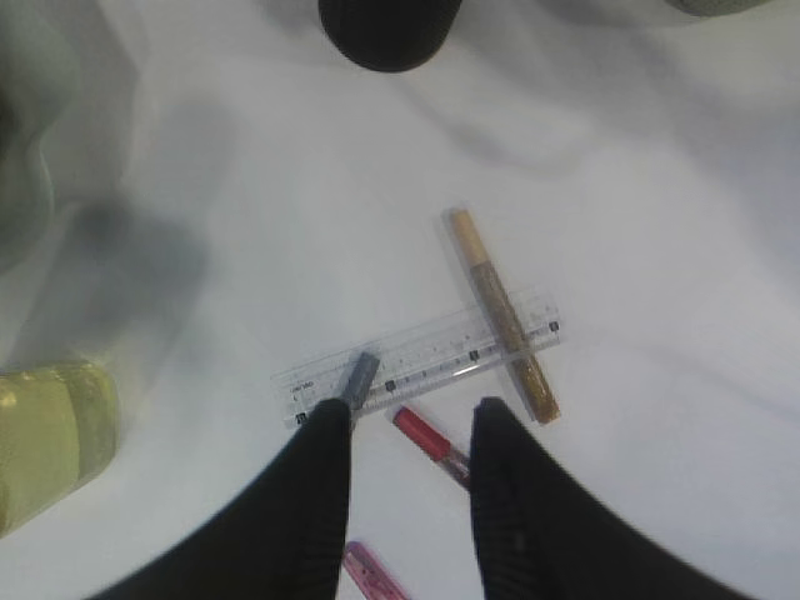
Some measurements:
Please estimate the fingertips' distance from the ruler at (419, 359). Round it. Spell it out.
Twenty-three centimetres
